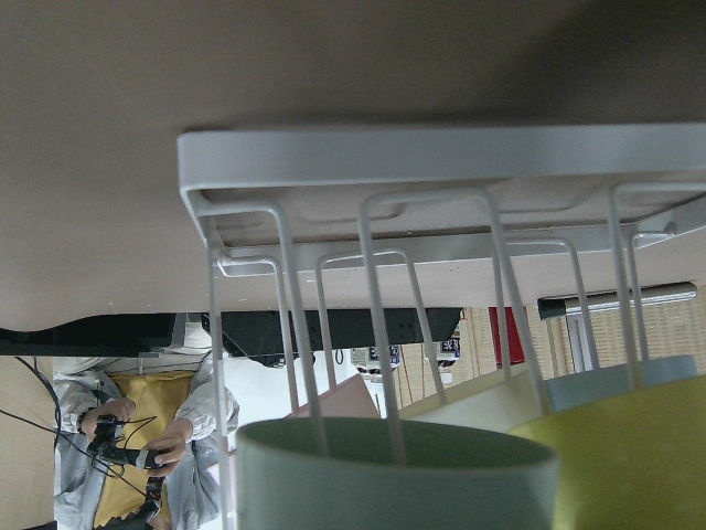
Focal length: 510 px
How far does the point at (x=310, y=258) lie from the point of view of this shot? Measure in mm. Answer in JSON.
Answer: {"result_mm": 260}
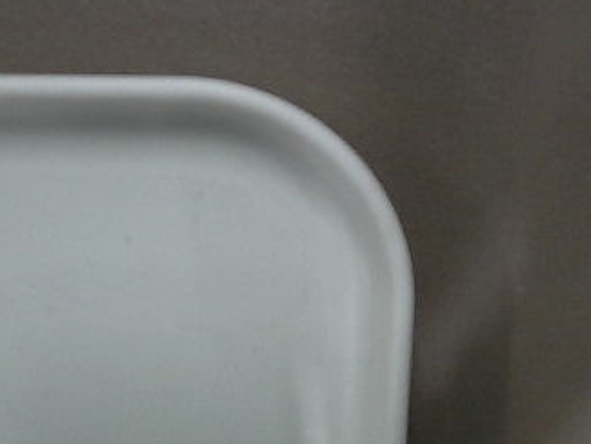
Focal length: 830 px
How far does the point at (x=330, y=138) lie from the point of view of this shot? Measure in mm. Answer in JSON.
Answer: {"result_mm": 134}
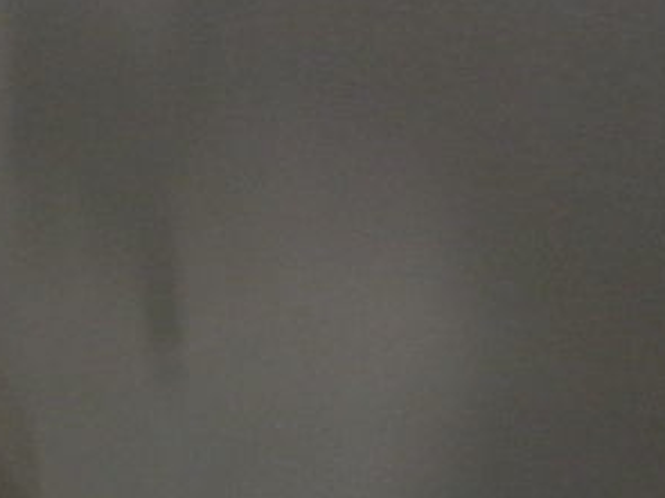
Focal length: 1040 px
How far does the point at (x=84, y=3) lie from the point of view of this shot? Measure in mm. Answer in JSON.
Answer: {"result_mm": 209}
